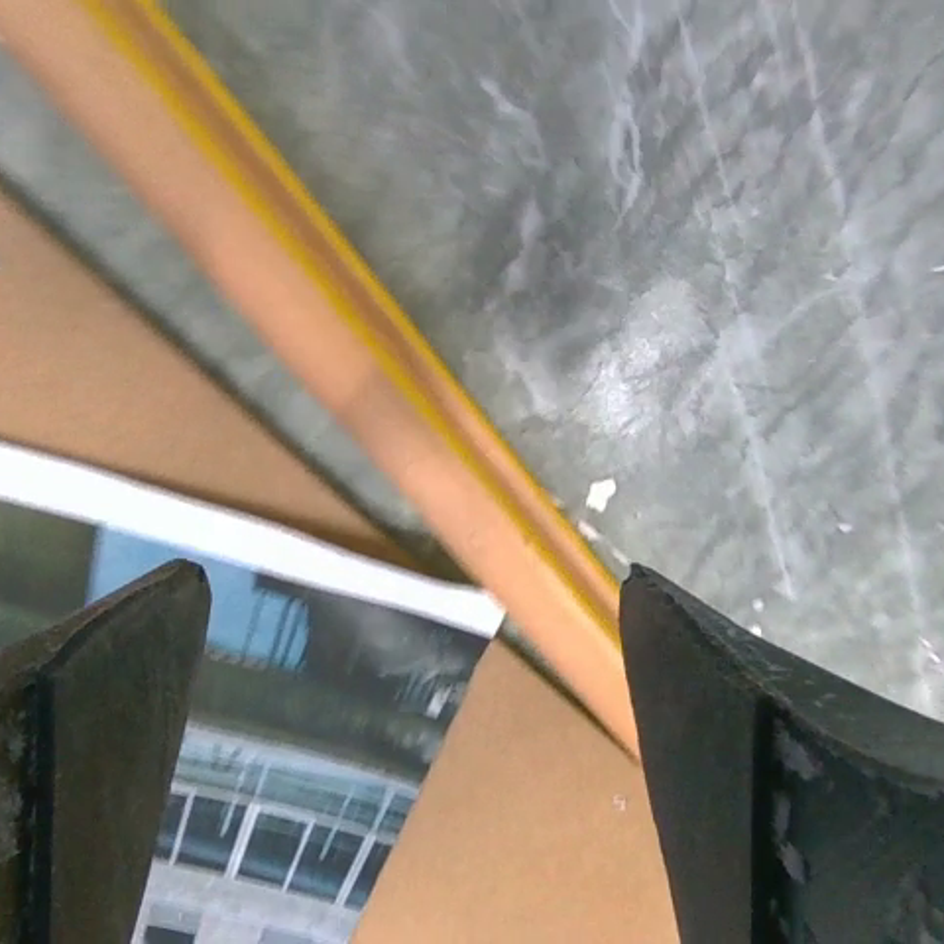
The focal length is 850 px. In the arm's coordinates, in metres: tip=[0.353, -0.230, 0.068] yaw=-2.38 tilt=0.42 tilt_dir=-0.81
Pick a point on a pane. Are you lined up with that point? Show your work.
Pane: pixel (276, 840)
Going straight down, the gripper lands at: (416, 490)
Error right in the picture ≈ -0.044 m
Error up in the picture ≈ -0.132 m
Picture right, in the arm's axes = (cos(yaw), sin(yaw)) = (cos(-2.38), sin(-2.38)) = (-0.724, -0.690)
Picture up, in the arm's axes = (-sin(yaw), cos(yaw)) = (0.690, -0.724)
Move = error right × picture right + error up × picture up = -0.044 × (-0.724, -0.690) + (-0.132) × (0.690, -0.724) = (-0.059, 0.126) m
Target = tip + move = (0.353, -0.230) + (-0.059, 0.126) = (0.294, -0.104) m
Length of the move = √((-0.059)² + 0.126²) = 0.139 m
Lined up (within 0.02 m)? 0.139 ≥ 0.02, so no
